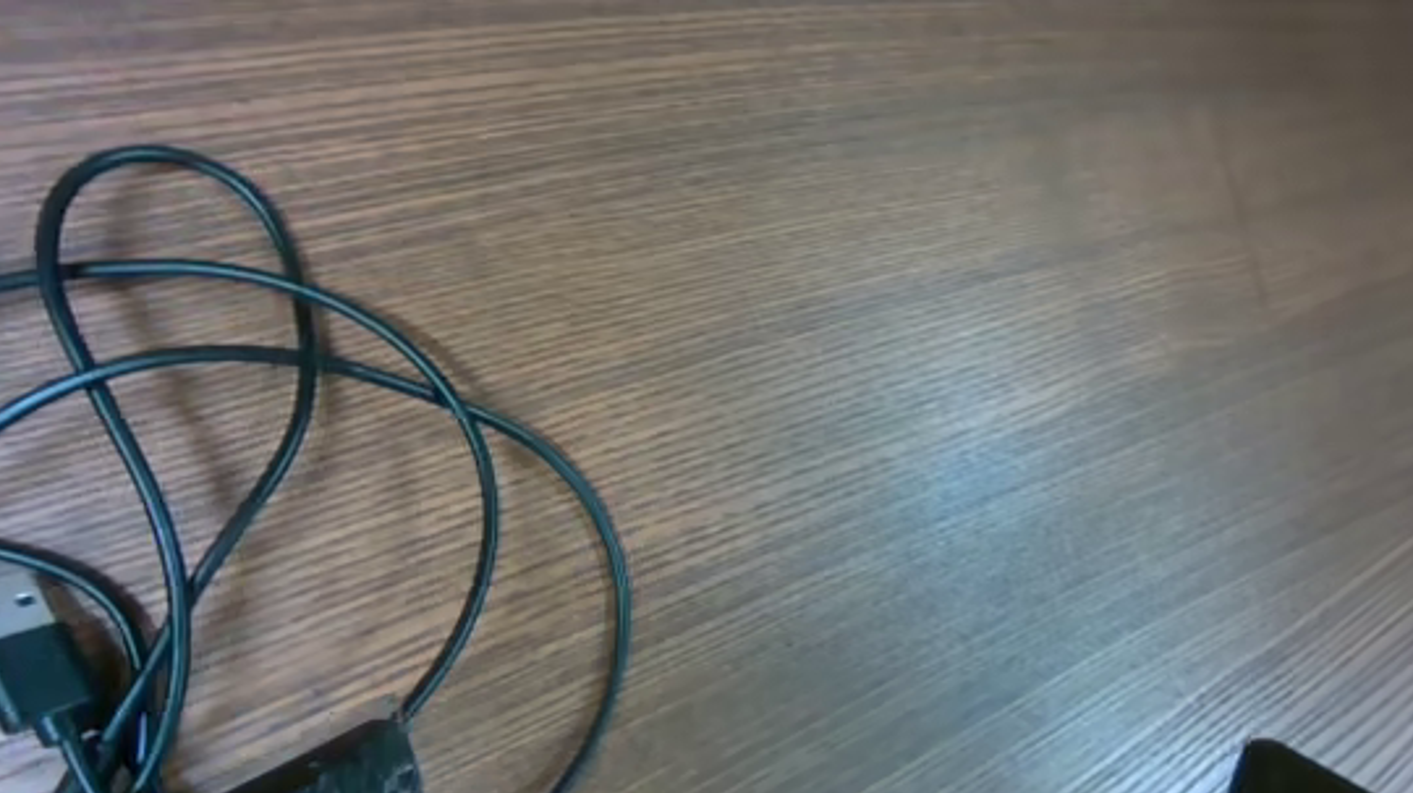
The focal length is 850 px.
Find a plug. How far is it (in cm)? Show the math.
Position in the image: (43, 689)
Edge pixels: (44, 592), (44, 741)
Span in the image = 741 - 592 = 149 px
Real span ≈ 2.9 cm
Depth = focal length × real span / span in the image = 850 × 2.9 / 149 = 16.5 cm
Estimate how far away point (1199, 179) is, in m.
0.354
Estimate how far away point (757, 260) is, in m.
0.252
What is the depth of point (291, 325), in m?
0.194
